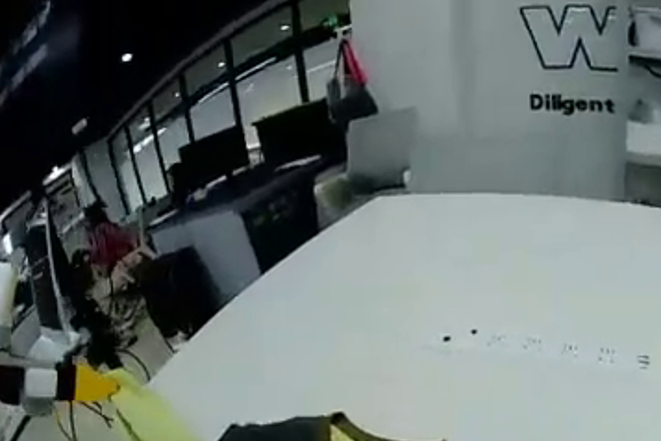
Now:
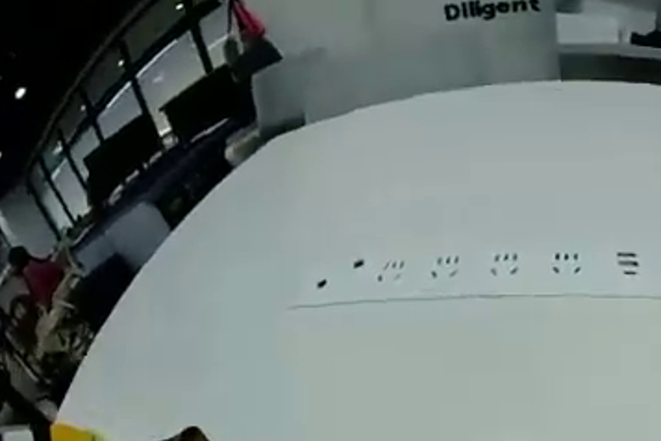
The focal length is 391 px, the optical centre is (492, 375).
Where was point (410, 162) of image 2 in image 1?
[505, 260]
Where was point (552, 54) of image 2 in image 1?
[620, 161]
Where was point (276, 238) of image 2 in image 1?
[401, 294]
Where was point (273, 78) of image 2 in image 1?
[367, 130]
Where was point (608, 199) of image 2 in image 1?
[639, 316]
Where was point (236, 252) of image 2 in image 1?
[364, 295]
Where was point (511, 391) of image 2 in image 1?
[565, 422]
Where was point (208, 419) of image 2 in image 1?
[353, 406]
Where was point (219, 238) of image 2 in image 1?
[343, 278]
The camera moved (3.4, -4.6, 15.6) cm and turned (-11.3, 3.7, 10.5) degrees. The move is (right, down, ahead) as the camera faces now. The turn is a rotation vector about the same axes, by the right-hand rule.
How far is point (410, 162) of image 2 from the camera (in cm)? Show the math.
Same point in image 1: (505, 260)
Lens distortion: too large to triangulate
Estimated depth ≈ 40.1 cm
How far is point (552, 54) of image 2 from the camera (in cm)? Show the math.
Same point in image 1: (620, 161)
Lens distortion: too large to triangulate
Estimated depth ≈ 122.8 cm
